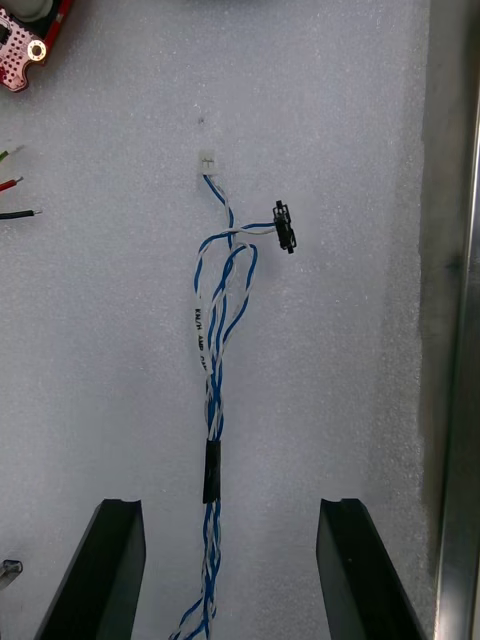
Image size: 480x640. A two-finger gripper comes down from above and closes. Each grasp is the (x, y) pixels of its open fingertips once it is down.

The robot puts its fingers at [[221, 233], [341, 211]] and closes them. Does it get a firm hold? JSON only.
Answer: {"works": true}

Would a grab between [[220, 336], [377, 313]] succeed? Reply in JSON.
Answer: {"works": false, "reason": "misses"}

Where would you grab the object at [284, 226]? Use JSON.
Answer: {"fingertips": [[240, 238], [324, 220]]}

